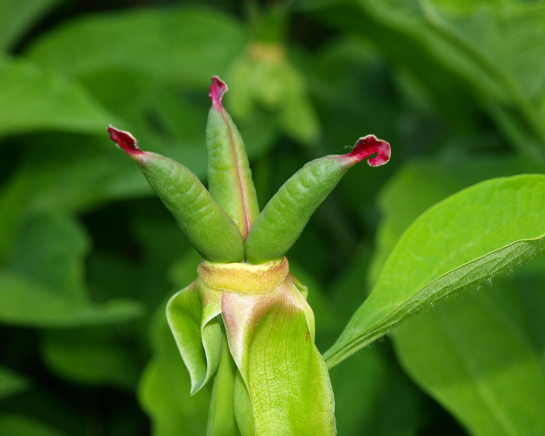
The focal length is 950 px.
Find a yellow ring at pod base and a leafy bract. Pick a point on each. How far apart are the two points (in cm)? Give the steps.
Yellow ring at pod base: at (243, 276), depth ≈ 17.8 cm
Leafy bract: at (197, 330), depth ≈ 18.6 cm
Offset across the image ≈ 1.4 cm
Depth offset = 18.6 - 17.8 = 0.8 cm
Total distance = sqrt(offset across the image^2 + depth offset^2) = sqrt(1.4^2 + 0.8^2) = 1.6 cm
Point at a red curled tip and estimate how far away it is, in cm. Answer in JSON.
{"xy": [369, 150], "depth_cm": 17.1}
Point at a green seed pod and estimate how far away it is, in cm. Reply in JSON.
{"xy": [229, 164], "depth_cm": 18.0}
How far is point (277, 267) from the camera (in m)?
0.179
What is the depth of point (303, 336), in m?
0.175
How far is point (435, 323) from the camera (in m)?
0.275
